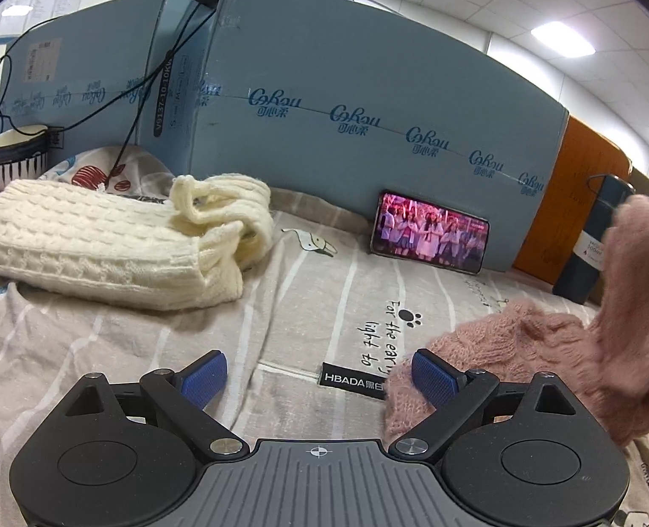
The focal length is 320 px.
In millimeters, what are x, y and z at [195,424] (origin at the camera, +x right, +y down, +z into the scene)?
(-32, 39, 66)

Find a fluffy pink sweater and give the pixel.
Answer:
(531, 345)

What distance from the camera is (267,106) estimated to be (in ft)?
0.980

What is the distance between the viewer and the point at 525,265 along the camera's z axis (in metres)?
0.464

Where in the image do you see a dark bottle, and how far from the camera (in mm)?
[591, 244], 354 mm

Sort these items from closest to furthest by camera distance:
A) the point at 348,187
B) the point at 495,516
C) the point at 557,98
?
the point at 495,516
the point at 348,187
the point at 557,98

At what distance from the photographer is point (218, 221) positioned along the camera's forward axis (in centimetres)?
21.9

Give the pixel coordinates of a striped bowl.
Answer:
(18, 155)

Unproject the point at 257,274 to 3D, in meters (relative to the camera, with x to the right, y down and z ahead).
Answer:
(-0.049, 0.008, 0.228)

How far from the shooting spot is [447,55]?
0.280 metres

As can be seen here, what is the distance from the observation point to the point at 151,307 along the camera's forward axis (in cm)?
16.6

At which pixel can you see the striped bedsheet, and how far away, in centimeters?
(277, 316), 20.5 centimeters

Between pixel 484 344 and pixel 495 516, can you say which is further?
pixel 484 344

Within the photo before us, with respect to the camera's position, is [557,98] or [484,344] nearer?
[484,344]

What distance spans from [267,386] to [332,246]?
0.185m

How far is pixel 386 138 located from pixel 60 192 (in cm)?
33.4

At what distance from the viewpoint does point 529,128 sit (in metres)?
0.323

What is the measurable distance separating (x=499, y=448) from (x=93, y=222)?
0.266 m

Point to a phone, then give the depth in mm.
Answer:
(430, 233), 361 mm

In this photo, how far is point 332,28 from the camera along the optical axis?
10.34 inches

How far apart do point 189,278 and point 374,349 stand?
0.124 metres

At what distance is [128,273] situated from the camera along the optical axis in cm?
15.6

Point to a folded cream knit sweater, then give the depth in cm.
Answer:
(107, 239), 17.4 cm
